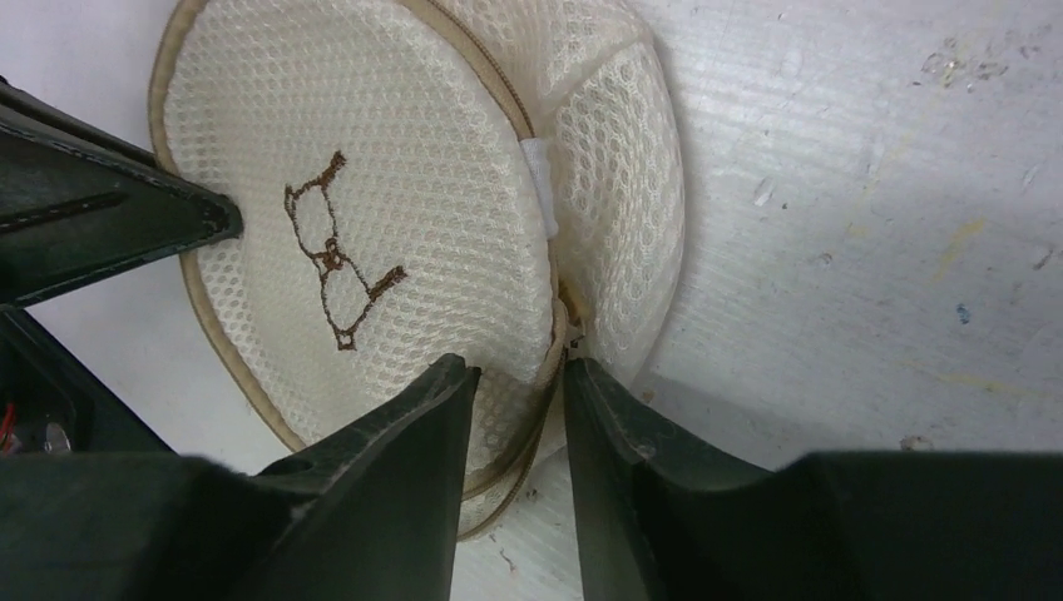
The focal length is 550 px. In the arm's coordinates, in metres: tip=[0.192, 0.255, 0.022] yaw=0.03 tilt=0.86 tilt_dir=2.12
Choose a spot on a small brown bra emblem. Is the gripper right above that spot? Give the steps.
Small brown bra emblem: pixel (307, 203)
Spot straight below the gripper: (516, 366)
Gap right in the picture ~ -0.070 m
Gap up in the picture ~ 0.045 m
Picture right, in the arm's axes = (cos(yaw), sin(yaw)) = (cos(0.03), sin(0.03)) = (1.000, 0.030)
Picture up, in the arm's axes = (-sin(yaw), cos(yaw)) = (-0.030, 1.000)
Move = gap right * picture right + gap up * picture up = -0.070 * (1.000, 0.030) + 0.045 * (-0.030, 1.000) = (-0.071, 0.043) m
Goal = tip + move = (0.192, 0.255) + (-0.071, 0.043) = (0.121, 0.298) m
Distance to move = sqrt((-0.071)**2 + 0.043**2) = 0.083 m
Lined up (within 0.02 m)? 0.083 >= 0.02, so no
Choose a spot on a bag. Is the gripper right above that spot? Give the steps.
Bag: pixel (433, 140)
Spot straight below the gripper: (516, 366)
Gap right in the picture ~ -0.016 m
Gap up in the picture ~ 0.060 m
Picture right, in the arm's axes = (cos(yaw), sin(yaw)) = (cos(0.03), sin(0.03)) = (1.000, 0.030)
Picture up, in the arm's axes = (-sin(yaw), cos(yaw)) = (-0.030, 1.000)
Move = gap right * picture right + gap up * picture up = -0.016 * (1.000, 0.030) + 0.060 * (-0.030, 1.000) = (-0.018, 0.060) m
Goal = tip + move = (0.192, 0.255) + (-0.018, 0.060) = (0.174, 0.315) m
Distance to move = sqrt((-0.018)**2 + 0.060**2) = 0.063 m
Lined up (within 0.02 m)? 0.063 >= 0.02, so no
